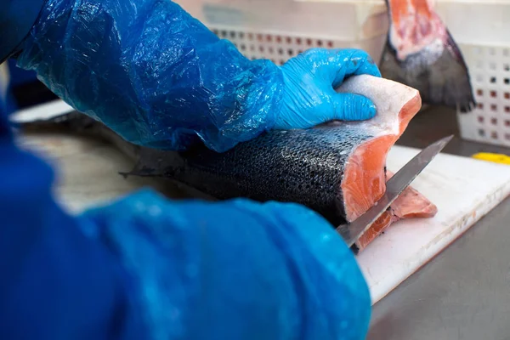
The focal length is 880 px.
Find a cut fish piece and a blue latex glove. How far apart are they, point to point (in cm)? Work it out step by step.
Cut fish piece: pixel (399, 212), depth ≈ 104.6 cm
Blue latex glove: pixel (320, 87), depth ≈ 108.0 cm
Gap in the image plane ≈ 17.8 cm
Depth gap = 108.0 - 104.6 = 3.4 cm
Total distance = √(gap in the image plane² + depth gap²) = √(17.8² + 3.4²) = 18.1 cm
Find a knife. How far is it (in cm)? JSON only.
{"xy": [392, 191], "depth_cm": 101.5}
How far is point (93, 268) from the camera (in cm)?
60.8
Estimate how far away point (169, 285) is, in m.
0.629
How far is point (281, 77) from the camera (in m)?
1.096
